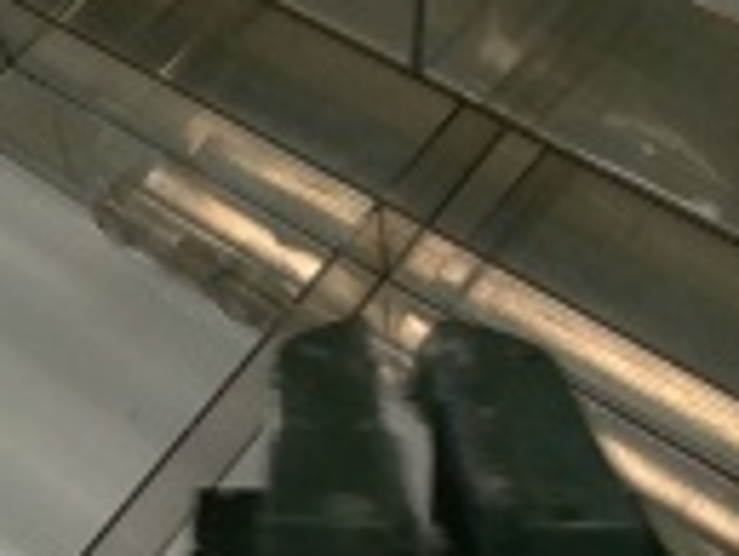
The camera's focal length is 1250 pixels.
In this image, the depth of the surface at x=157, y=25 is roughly 166 mm.
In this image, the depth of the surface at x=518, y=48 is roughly 130 mm.
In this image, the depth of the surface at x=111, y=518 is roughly 187 mm.
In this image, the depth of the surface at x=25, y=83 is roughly 194 mm.
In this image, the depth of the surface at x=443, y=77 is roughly 139 mm.
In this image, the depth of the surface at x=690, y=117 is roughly 123 mm.
